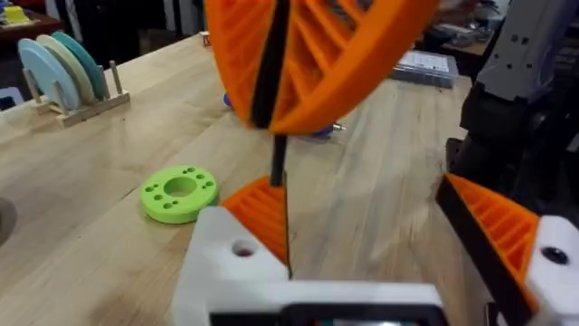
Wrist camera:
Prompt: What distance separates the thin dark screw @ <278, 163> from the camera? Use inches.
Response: 4.5 in.

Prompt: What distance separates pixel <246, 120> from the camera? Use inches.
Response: 4.2 in.

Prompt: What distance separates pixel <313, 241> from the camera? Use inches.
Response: 14.6 in.

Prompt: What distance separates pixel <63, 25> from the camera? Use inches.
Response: 56.7 in.

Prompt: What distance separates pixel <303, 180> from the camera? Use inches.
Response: 18.0 in.

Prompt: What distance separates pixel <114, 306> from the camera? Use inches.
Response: 11.5 in.

